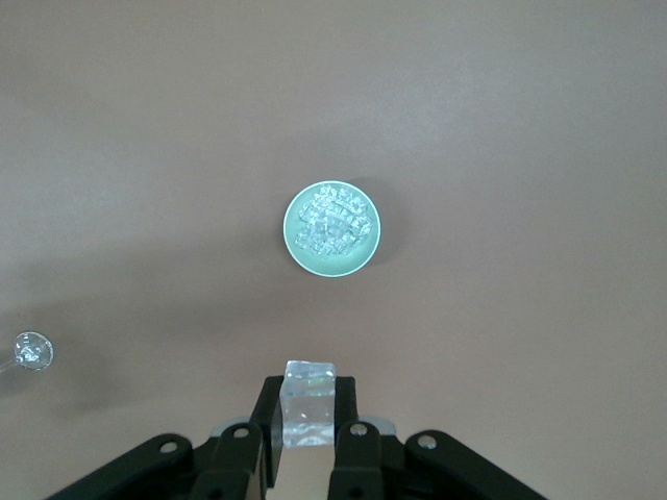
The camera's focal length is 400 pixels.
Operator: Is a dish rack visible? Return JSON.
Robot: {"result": false}
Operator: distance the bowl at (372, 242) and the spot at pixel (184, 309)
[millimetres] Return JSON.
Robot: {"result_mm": 328}
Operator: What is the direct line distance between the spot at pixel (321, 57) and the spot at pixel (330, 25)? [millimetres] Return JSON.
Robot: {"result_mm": 44}
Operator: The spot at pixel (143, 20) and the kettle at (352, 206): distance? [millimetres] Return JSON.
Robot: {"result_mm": null}
